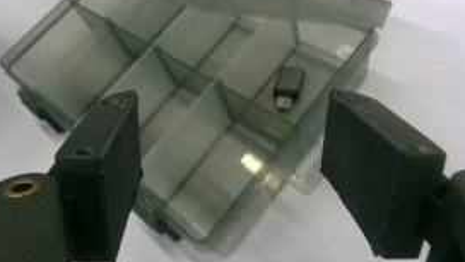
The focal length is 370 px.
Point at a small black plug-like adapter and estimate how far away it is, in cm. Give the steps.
Location: (288, 84)
Edge pixels: (281, 108), (294, 67)
Span in the image = sqrt((294 - 281)^2 + (108 - 67)^2) = 43 px
Actual span: about 2.6 cm
Depth = focal length * actual span / span in the image = 370 * 2.6 / 43 = 22.4 cm
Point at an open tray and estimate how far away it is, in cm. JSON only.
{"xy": [187, 119], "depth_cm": 18.2}
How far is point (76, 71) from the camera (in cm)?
23.7
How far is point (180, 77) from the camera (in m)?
0.222
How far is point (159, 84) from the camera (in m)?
0.228
